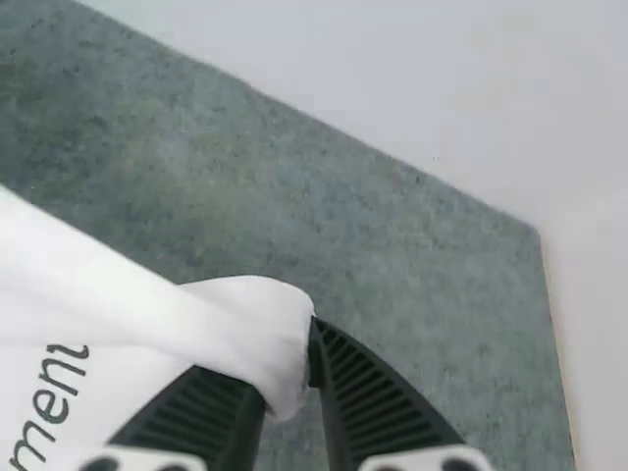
(1) Work out how far the spot at column 376, row 75 is from the spot at column 114, row 92. Measure in inches. Roughly is fine. Tell me briefly.
Solution: Roughly 8 in in a straight line.
(2) Which of the spot at column 531, row 322 and the grey mat at pixel column 323, row 206 is at the front, depth-wise? Tell me briefly.
Solution: The grey mat at pixel column 323, row 206 sits closer.
(3) Is the distance from the camera to the spot at column 114, row 92 greater than the distance to the spot at column 583, row 413? Write 1 for yes and 0 for no.
Solution: 0
(4) Figure out whether the spot at column 287, row 50 or the spot at column 598, row 265 is nearer the camera. Tell me briefly.
Solution: The spot at column 287, row 50.
(5) Estimate depth: the spot at column 376, row 75. Measure in inches. Roughly is fine. Tell me briefly.
Solution: That's 15 in.
(6) I need to know if the spot at column 243, row 164 is closer than 7 in to the camera. Write 1 for yes and 0 for no.
Solution: 0
